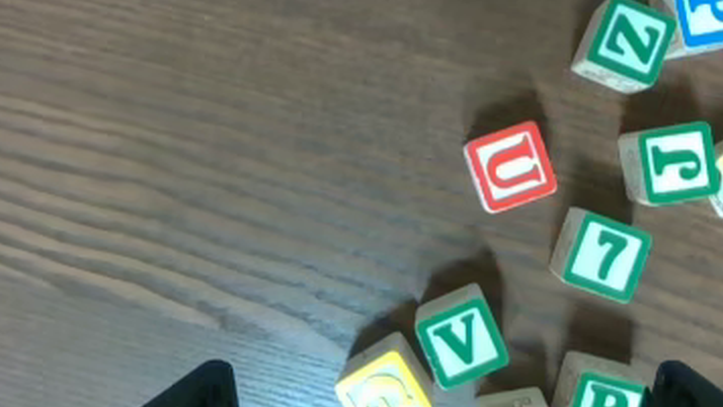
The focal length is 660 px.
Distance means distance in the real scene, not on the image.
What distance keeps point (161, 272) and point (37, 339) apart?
0.212 ft

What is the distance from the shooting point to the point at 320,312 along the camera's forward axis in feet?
0.996

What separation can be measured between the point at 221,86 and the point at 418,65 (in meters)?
0.089

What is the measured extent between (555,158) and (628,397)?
105mm

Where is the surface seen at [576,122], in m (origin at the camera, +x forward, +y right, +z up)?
(0.285, 0.096, 0.036)

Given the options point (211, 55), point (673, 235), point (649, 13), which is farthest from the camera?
point (211, 55)

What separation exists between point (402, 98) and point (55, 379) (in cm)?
20.3

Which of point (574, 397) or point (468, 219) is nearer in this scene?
point (574, 397)

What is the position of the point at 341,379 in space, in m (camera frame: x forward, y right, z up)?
(0.276, -0.007, -0.072)

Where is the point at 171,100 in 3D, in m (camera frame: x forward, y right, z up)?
(0.306, -0.085, 0.047)

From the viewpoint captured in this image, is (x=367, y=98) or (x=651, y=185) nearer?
(x=651, y=185)

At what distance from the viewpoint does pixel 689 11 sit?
24.8 cm

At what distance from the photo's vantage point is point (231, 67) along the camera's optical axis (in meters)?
0.302

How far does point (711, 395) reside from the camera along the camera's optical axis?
0.076m

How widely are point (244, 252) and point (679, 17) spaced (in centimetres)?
21.2

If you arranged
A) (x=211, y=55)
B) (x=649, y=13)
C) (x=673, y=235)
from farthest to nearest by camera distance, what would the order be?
(x=211, y=55) > (x=673, y=235) > (x=649, y=13)

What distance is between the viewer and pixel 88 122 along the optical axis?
312 mm

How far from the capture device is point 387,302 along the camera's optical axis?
0.300 metres

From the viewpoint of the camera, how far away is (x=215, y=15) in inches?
11.89

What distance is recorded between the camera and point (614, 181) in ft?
0.933

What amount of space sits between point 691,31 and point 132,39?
0.797ft

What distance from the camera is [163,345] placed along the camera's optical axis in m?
0.313

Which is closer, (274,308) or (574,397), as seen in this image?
(574,397)
